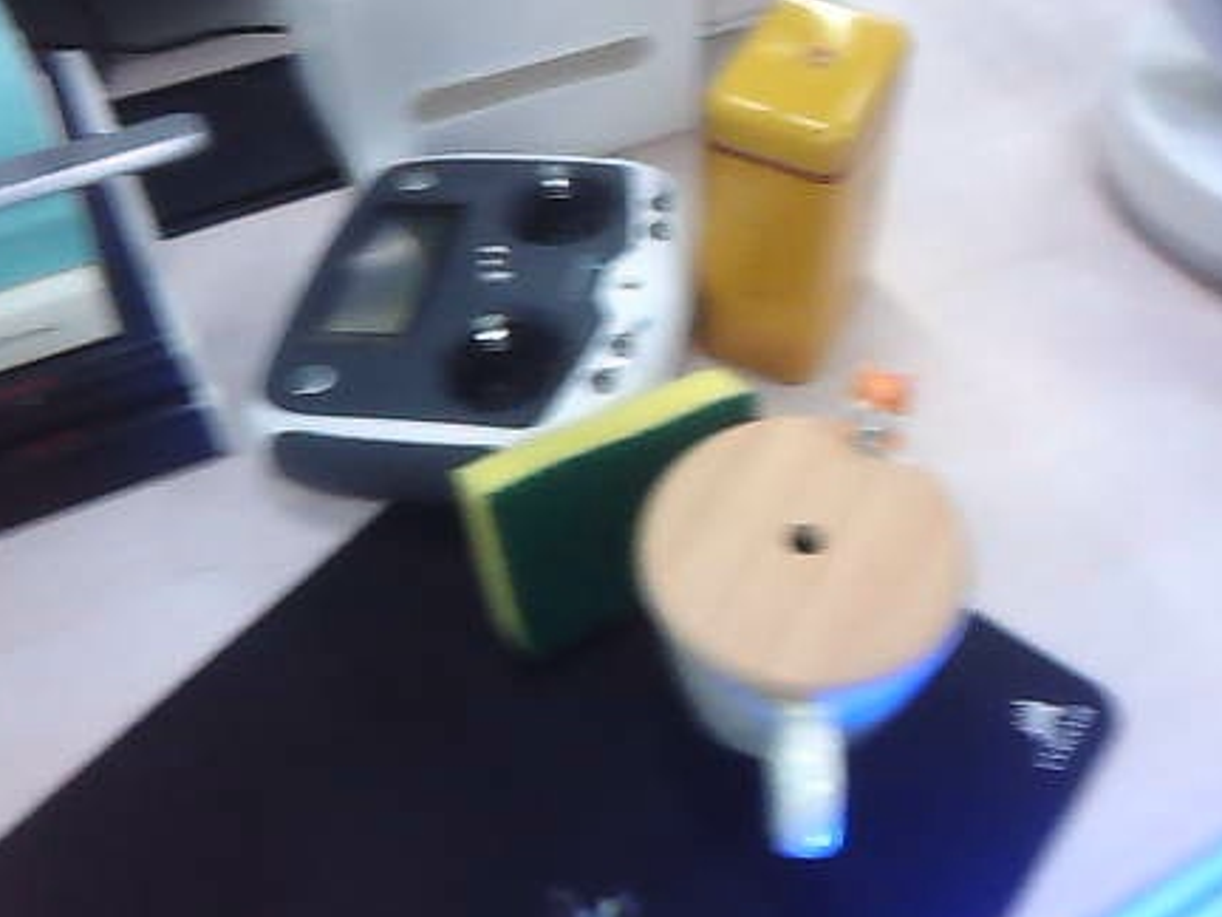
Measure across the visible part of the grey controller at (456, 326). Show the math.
Actual span ≈ 15.8 cm
Edges: (284, 326), (685, 326)
Span in the image = 685 - 284 = 401 px
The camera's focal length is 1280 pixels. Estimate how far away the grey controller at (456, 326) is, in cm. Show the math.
Depth = focal length · actual span / span in the image = 1280 · 15.8 / 401 = 50.4 cm
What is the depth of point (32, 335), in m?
0.478
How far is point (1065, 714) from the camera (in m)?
0.458
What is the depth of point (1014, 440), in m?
0.542
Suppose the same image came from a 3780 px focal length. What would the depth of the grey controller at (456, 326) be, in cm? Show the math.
Depth = focal length · actual span / span in the image = 3780 · 15.8 / 401 = 148.9 cm
